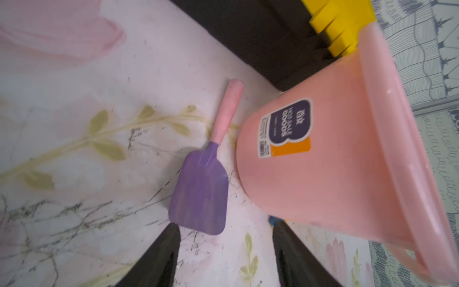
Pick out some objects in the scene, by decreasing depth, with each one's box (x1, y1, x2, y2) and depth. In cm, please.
1. black box: [171, 0, 336, 91]; 25.8 cm
2. yellow plastic object: [302, 0, 376, 57]; 21.6 cm
3. purple toy shovel: [169, 80, 244, 235]; 18.8 cm
4. pink plastic bucket: [236, 23, 459, 284]; 12.1 cm

